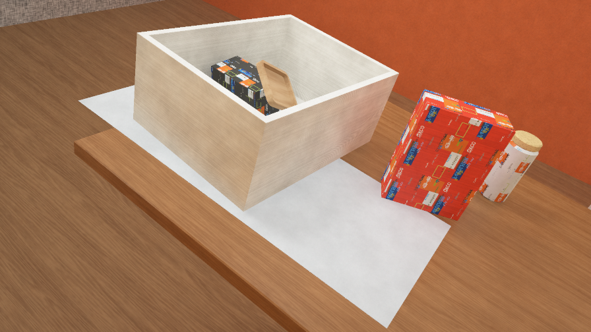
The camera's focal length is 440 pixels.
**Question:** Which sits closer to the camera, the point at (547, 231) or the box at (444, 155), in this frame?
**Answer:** The box at (444, 155)

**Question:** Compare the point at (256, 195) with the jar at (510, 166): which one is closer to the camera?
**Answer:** The point at (256, 195)

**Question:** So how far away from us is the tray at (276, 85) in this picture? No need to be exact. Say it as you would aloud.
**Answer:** Seventy-nine centimetres

